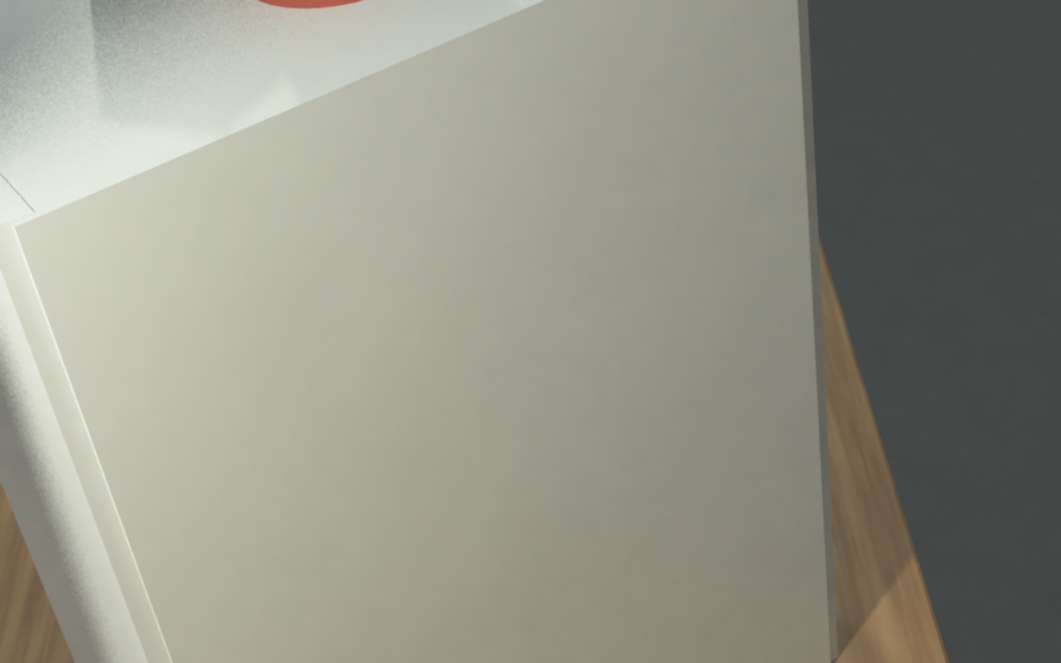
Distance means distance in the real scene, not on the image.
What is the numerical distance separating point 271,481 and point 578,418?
0.140 metres

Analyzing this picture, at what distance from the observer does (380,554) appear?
2.364 feet

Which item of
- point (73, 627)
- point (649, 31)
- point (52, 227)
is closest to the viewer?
point (52, 227)

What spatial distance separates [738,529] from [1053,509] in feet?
4.097

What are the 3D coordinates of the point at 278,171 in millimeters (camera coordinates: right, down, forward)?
(-85, -54, 613)

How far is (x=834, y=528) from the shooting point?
3.344ft

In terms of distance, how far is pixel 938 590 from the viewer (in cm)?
192.0

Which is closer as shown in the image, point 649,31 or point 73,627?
point 649,31

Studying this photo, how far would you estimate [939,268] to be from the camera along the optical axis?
236.8 cm

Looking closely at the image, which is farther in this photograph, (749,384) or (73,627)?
(73,627)

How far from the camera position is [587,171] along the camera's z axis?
2.264 feet

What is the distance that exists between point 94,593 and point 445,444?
156 millimetres

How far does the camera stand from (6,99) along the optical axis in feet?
2.090

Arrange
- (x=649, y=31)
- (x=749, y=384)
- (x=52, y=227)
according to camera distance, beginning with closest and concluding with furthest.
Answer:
(x=52, y=227) < (x=649, y=31) < (x=749, y=384)

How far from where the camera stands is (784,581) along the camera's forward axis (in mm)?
881

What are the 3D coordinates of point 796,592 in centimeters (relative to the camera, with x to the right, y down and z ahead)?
(13.0, 12.8, 89.1)

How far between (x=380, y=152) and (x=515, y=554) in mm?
209

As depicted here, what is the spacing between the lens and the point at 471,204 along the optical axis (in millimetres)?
666

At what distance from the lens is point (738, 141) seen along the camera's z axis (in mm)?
728

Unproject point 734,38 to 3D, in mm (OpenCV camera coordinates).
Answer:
(79, -113, 702)

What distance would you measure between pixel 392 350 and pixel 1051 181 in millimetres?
1982

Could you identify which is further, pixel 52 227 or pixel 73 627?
pixel 73 627

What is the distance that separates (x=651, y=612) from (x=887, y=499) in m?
0.249
